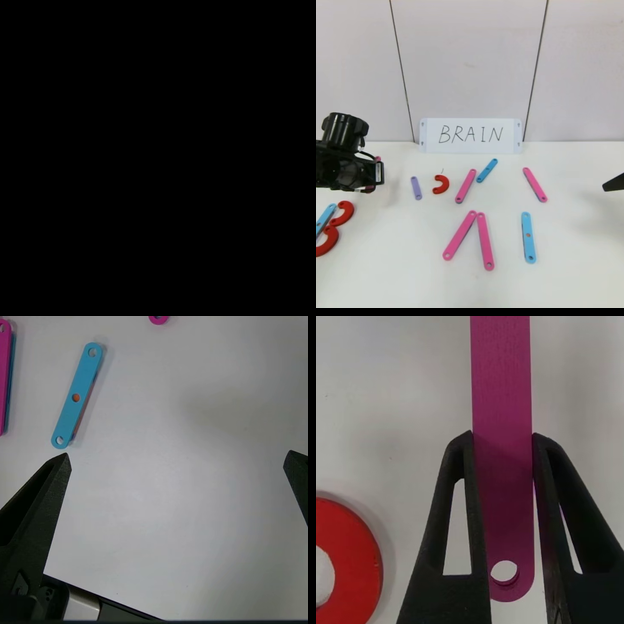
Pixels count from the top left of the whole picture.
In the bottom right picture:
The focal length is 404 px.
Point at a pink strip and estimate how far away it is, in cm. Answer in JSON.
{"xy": [498, 367], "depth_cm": 12.2}
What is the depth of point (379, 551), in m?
0.18
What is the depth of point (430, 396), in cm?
19.6
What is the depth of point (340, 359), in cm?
19.6
